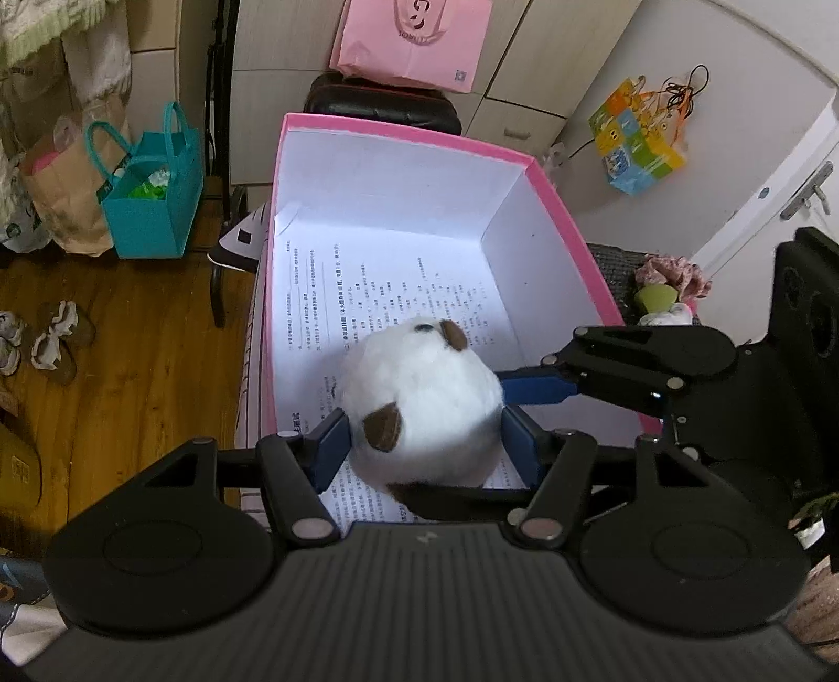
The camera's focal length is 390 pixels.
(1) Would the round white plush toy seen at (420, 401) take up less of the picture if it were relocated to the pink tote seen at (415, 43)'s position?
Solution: Yes
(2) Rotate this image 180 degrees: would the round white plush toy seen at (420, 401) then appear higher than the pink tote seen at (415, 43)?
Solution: Yes
